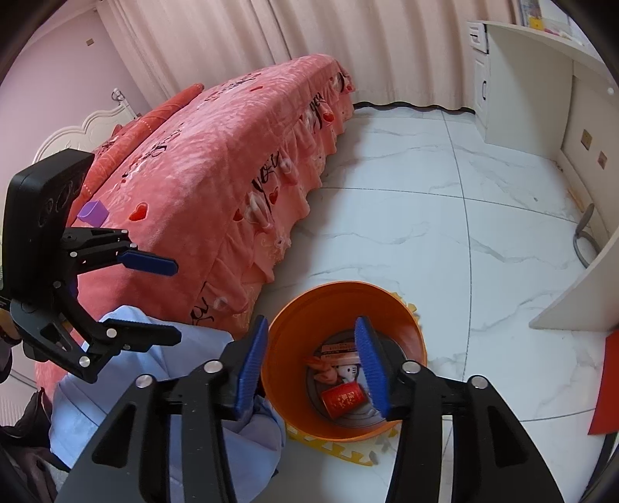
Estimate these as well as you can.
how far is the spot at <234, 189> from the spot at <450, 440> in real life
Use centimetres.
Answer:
80.8
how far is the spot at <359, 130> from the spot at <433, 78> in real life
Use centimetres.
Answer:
66.2
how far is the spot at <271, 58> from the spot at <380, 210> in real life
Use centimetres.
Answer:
137.6
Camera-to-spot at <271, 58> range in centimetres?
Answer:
119.9
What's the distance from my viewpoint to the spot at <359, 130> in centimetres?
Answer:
125.2
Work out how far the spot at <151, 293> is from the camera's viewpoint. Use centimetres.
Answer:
35.6
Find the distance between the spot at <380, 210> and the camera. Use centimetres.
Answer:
85.9
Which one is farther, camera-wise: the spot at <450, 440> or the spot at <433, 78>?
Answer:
spot at <433, 78>
